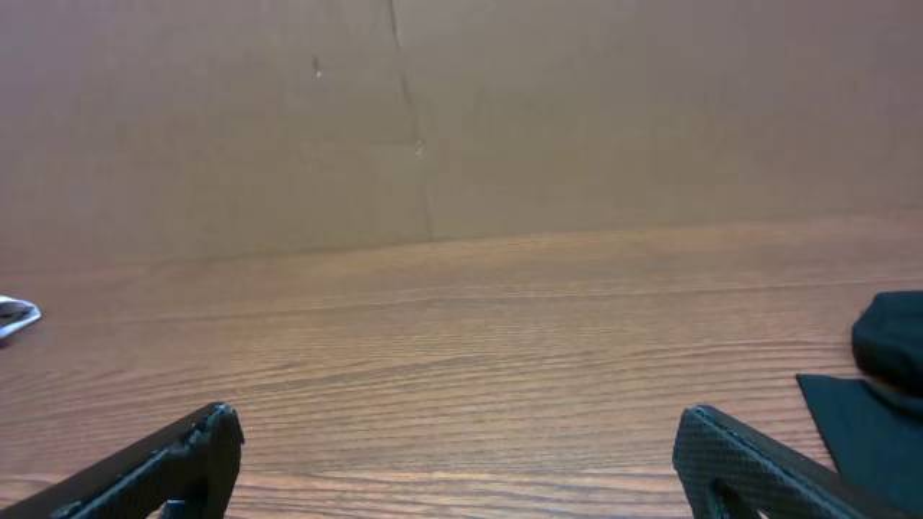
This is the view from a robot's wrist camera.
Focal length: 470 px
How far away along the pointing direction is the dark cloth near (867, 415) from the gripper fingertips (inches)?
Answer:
6.3in from the fingertips.
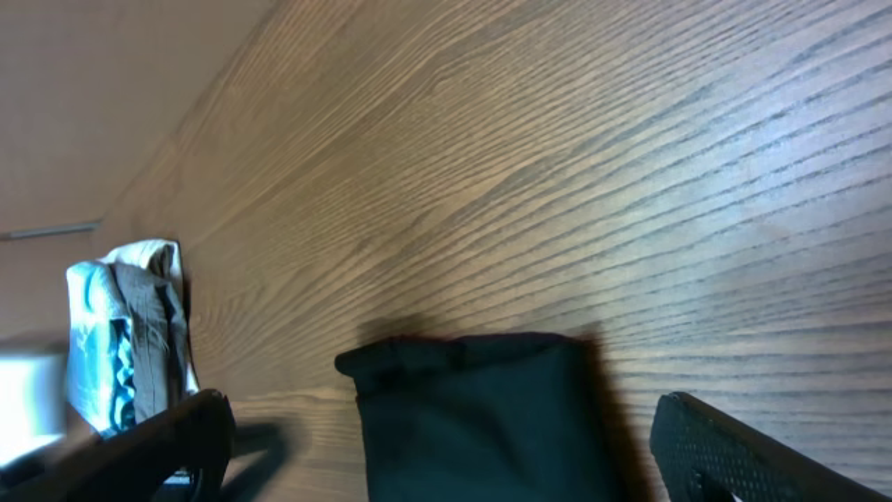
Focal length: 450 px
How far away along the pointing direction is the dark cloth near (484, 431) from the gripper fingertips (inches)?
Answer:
5.2in from the fingertips.
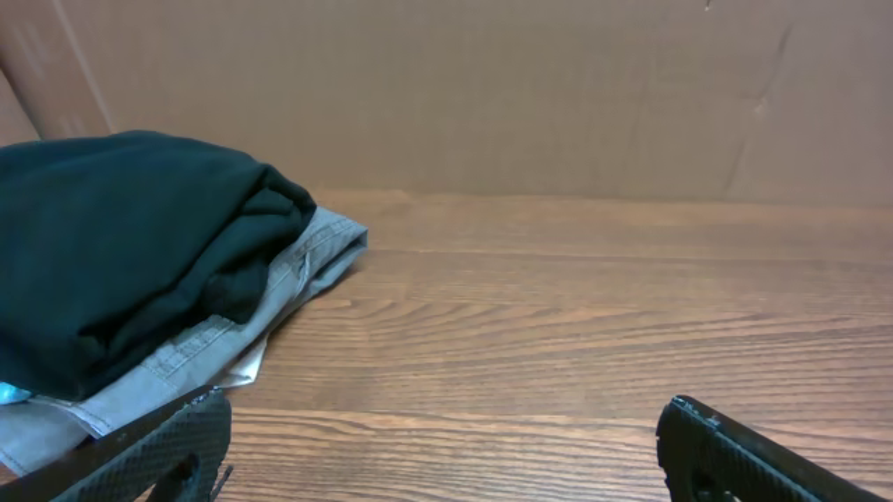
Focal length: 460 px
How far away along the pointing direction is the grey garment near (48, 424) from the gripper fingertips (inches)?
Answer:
4.3in from the fingertips.
